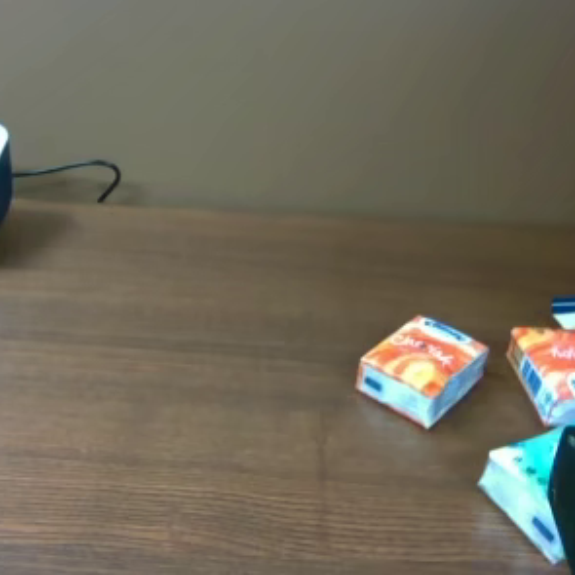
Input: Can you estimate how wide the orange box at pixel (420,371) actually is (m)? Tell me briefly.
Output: The orange box at pixel (420,371) is roughly 0.058 metres across.
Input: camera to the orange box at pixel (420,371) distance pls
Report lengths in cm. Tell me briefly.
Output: In camera coordinates, the orange box at pixel (420,371) has a depth of 37.3 centimetres.
